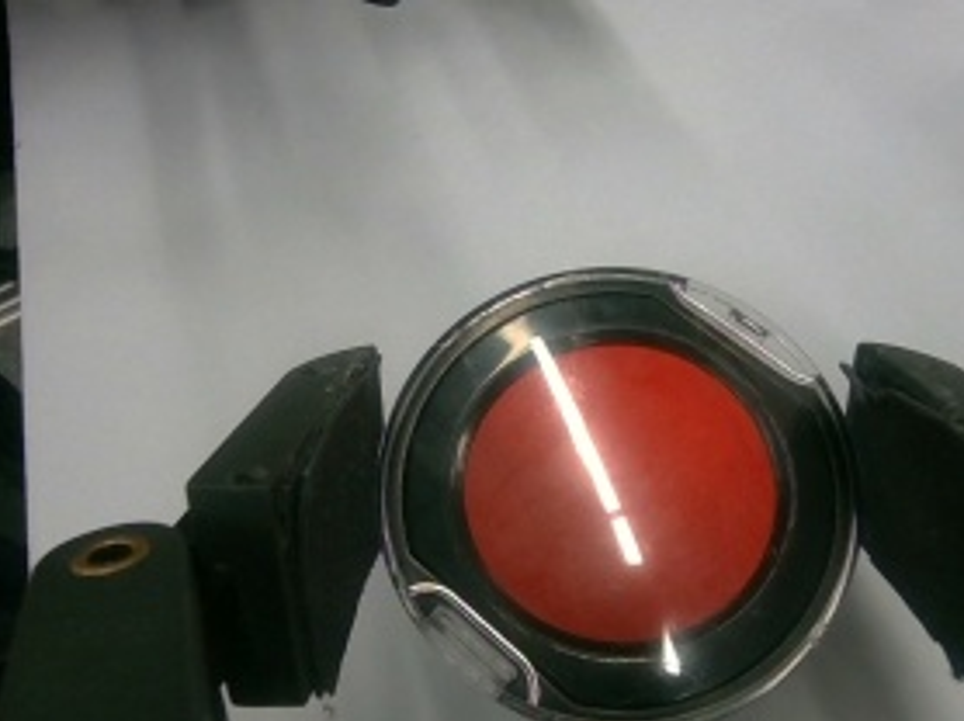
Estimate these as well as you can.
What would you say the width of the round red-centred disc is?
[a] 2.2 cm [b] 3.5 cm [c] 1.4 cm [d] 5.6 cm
[b] 3.5 cm
